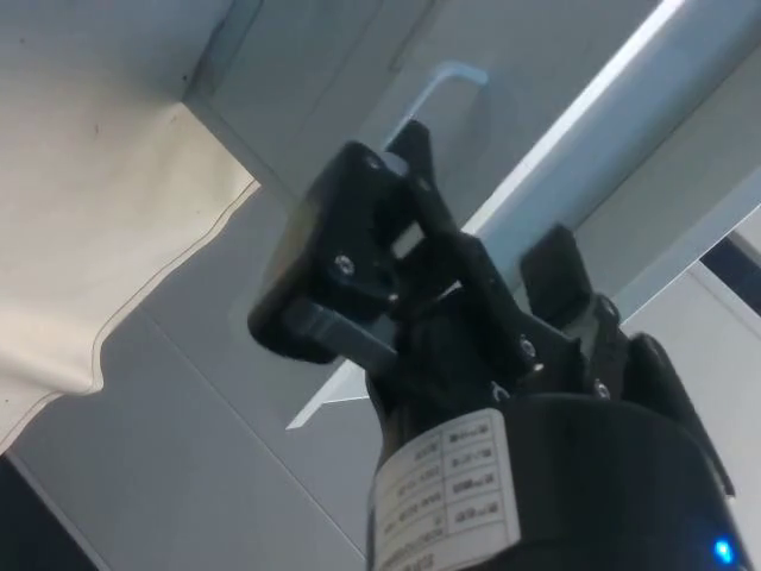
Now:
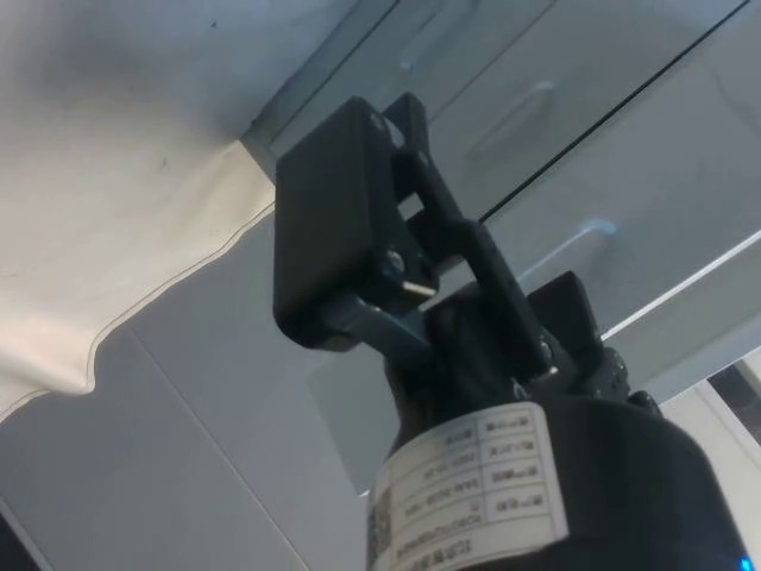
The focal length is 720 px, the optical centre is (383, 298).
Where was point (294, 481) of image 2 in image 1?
[345, 475]
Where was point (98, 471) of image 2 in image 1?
[156, 485]
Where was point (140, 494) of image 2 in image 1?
[198, 503]
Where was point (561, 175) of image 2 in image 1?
[426, 28]
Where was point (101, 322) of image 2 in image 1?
[98, 318]
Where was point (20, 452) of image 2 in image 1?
[82, 474]
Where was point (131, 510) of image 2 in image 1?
[191, 520]
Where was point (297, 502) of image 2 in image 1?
[351, 496]
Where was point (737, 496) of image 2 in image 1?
out of view
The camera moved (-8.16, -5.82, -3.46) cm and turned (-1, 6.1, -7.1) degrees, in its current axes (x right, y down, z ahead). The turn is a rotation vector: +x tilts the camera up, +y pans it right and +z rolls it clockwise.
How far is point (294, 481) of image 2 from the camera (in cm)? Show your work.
Match in image 1: (345, 475)
Lens distortion: small
Without the rotation = (345, 475) rotated by (1, -6.1, 7.1) degrees = (247, 453)
Parallax in x = 247 - 294 = -47 px
Pixels from centre = 247 - 383 = -136 px
Depth = (focal length · move right - pixels from centre · move ahead) / parallax = (720 · (-8.16) - (-136) · (-3.46)) / (-47) = (-5875.2 - 470.56) / (-47) = -6345.76 / (-47) = 135.0 cm
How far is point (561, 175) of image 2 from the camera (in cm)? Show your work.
Match in image 1: (426, 28)
Lens distortion: small
Without the rotation = (426, 28) rotated by (1, -6.1, 7.1) degrees = (383, 17)
Parallax in x = 383 - 561 = -178 px
Pixels from centre = 383 - 383 = 0 px
Depth = (focal length · move right - pixels from centre · move ahead) / parallax = (720 · (-8.16) - 0 · (-3.46)) / (-178) = (-5875.2 - 0) / (-178) = -5875.2 / (-178) = 33.0 cm
